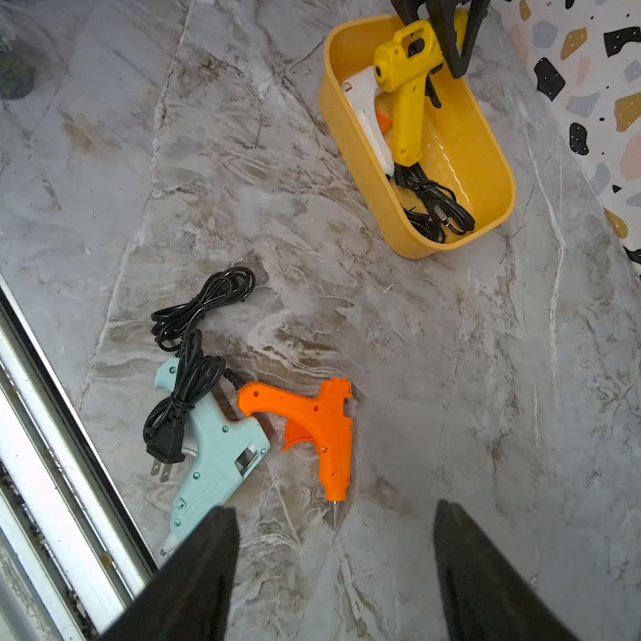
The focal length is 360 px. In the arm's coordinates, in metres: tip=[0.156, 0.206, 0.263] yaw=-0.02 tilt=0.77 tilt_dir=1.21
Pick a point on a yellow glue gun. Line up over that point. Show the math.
Yellow glue gun: at (407, 59)
Where the gripper would land: (257, 450)
Error right in the picture ~ 0.107 m
Error up in the picture ~ 0.328 m
Picture right, in the arm's axes = (cos(yaw), sin(yaw)) = (cos(-0.02), sin(-0.02)) = (1.000, -0.020)
Picture up, in the arm's axes = (-sin(yaw), cos(yaw)) = (0.020, 1.000)
Move = error right * picture right + error up * picture up = 0.107 * (1.000, -0.020) + 0.328 * (0.020, 1.000) = (0.114, 0.326) m
Target = tip + move = (0.156, 0.206) + (0.114, 0.326) = (0.270, 0.532) m
Distance to move = sqrt(0.114**2 + 0.326**2) = 0.345 m
Lined up already (within 0.02 m)? 0.345 >= 0.02, so no
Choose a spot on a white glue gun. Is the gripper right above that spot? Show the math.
White glue gun: at (361, 87)
Where the gripper would land: (257, 450)
Error right in the picture ~ 0.088 m
Error up in the picture ~ 0.356 m
Picture right, in the arm's axes = (cos(yaw), sin(yaw)) = (cos(-0.02), sin(-0.02)) = (1.000, -0.020)
Picture up, in the arm's axes = (-sin(yaw), cos(yaw)) = (0.020, 1.000)
Move = error right * picture right + error up * picture up = 0.088 * (1.000, -0.020) + 0.356 * (0.020, 1.000) = (0.095, 0.354) m
Target = tip + move = (0.156, 0.206) + (0.095, 0.354) = (0.251, 0.560) m
Distance to move = sqrt(0.095**2 + 0.354**2) = 0.367 m
Lined up (within 0.02 m)? 0.367 >= 0.02, so no
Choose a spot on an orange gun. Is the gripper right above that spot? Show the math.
Orange gun: at (318, 421)
Where the gripper would land: (257, 450)
Error right in the picture ~ 0.054 m
Error up in the picture ~ 0.023 m
Picture right, in the arm's axes = (cos(yaw), sin(yaw)) = (cos(-0.02), sin(-0.02)) = (1.000, -0.020)
Picture up, in the arm's axes = (-sin(yaw), cos(yaw)) = (0.020, 1.000)
Move = error right * picture right + error up * picture up = 0.054 * (1.000, -0.020) + 0.023 * (0.020, 1.000) = (0.054, 0.022) m
Target = tip + move = (0.156, 0.206) + (0.054, 0.022) = (0.210, 0.228) m
Distance to move = sqrt(0.054**2 + 0.022**2) = 0.058 m
Lined up (within 0.02 m)? 0.058 >= 0.02, so no
